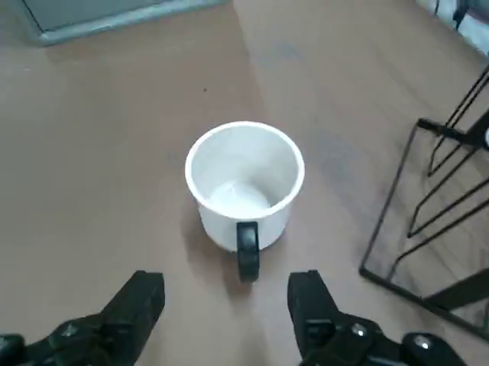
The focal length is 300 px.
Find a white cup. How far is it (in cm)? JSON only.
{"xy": [245, 165], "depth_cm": 30.2}
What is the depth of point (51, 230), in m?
0.296
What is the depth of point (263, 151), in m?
0.276
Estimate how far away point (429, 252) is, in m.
0.289
